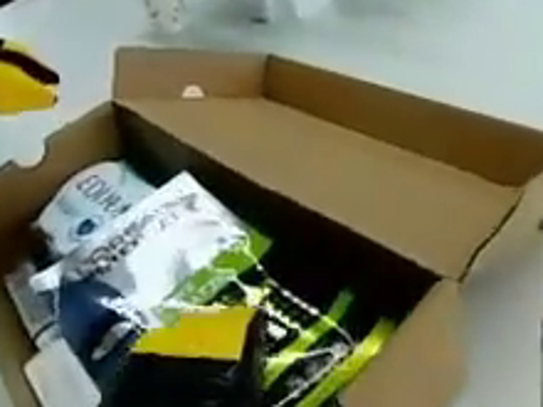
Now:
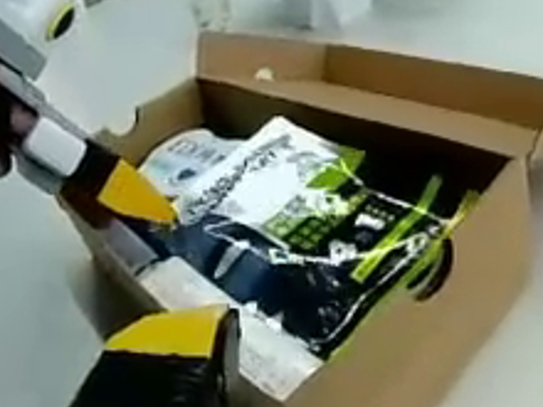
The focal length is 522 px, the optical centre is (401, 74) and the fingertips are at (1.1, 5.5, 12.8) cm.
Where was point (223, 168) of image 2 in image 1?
[121, 225]
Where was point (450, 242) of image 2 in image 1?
out of view
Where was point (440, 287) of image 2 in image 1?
out of view
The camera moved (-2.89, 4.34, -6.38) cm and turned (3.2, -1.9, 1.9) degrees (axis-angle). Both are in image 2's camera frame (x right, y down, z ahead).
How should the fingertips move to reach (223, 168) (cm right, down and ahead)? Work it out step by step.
Match in image 1: (121, 225)
Lens distortion: too large to triangulate
Depth by eye ≈ 31.1 cm
Right of the camera ≈ -11.2 cm
Down from the camera ≈ 5.9 cm
From the fingertips = (right, down, depth) - fingertips = (-11.2, 5.9, 31.1) - (1.1, 5.5, 12.8) = (-12.3, 0.4, 18.3) cm
Between the fingers? no
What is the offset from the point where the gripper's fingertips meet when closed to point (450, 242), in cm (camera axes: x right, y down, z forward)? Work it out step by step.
Match in image 1: out of view, so can't triangulate
Depth by eye ≈ 19.4 cm
Right of the camera ≈ 1.9 cm
Down from the camera ≈ 6.5 cm
From the fingertips = (right, down, depth) - fingertips = (1.9, 6.5, 19.4) - (1.1, 5.5, 12.8) = (0.8, 1.0, 6.6) cm
Between the fingers? no
